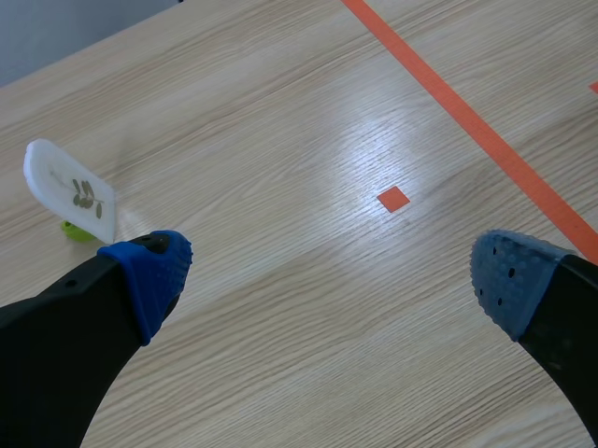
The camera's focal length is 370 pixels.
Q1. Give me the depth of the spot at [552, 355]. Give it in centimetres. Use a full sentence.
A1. The spot at [552, 355] is at a depth of 8.2 cm.

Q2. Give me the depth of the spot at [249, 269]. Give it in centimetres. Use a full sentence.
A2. The spot at [249, 269] is at a depth of 31.3 cm.

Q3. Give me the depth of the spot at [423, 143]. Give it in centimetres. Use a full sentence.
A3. The spot at [423, 143] is at a depth of 33.0 cm.

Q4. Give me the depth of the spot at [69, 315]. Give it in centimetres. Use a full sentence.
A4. The spot at [69, 315] is at a depth of 7.0 cm.

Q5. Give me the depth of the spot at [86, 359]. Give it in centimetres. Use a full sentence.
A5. The spot at [86, 359] is at a depth of 7.5 cm.

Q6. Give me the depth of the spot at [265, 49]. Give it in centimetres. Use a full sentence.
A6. The spot at [265, 49] is at a depth of 40.9 cm.

